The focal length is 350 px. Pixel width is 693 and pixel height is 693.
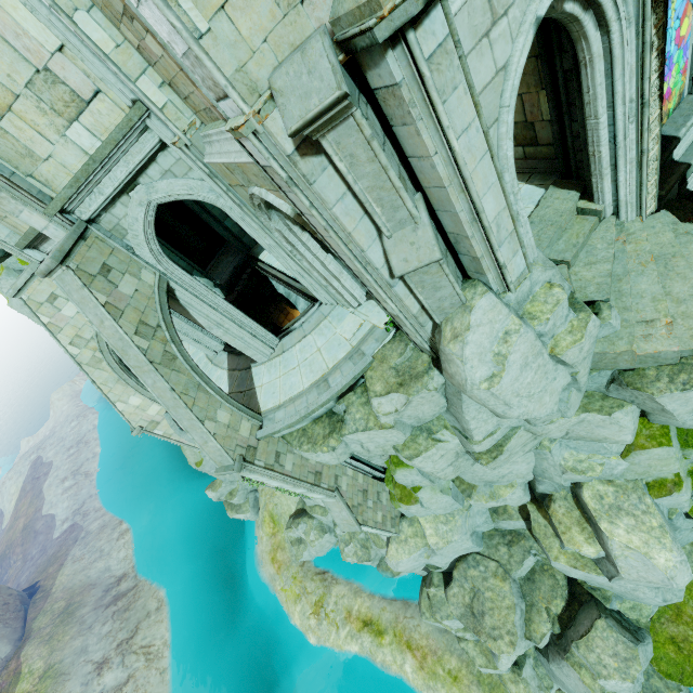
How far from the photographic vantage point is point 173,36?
3.79 metres

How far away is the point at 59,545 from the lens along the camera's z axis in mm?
40219

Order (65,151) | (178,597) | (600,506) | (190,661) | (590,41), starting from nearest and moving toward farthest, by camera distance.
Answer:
(590,41)
(65,151)
(600,506)
(190,661)
(178,597)

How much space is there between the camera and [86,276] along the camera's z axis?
313 inches

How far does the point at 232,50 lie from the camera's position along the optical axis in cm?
385

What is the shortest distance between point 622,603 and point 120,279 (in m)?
19.6

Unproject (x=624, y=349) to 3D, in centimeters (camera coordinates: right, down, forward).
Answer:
(548, 5, 684)

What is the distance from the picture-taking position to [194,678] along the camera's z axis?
26031 mm

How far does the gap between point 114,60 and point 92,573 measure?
4520cm

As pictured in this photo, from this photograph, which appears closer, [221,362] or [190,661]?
[221,362]

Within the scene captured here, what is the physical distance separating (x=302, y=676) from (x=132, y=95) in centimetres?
2984

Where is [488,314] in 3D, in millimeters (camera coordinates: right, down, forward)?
(2528, -567, 6152)

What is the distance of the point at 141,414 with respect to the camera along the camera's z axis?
1435 centimetres

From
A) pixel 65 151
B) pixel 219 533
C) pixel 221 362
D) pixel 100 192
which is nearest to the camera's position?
pixel 65 151

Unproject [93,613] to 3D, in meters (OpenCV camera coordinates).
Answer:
(-22.30, 23.54, 30.56)

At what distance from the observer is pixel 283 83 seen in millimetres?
3787

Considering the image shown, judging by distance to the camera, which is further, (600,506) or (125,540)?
(125,540)

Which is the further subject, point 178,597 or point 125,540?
point 125,540

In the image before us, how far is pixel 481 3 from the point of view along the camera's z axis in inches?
156

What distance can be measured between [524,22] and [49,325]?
14442 mm

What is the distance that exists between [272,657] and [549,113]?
34.5 meters

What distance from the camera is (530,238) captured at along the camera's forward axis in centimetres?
636

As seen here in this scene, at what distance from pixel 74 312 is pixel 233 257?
9060 mm
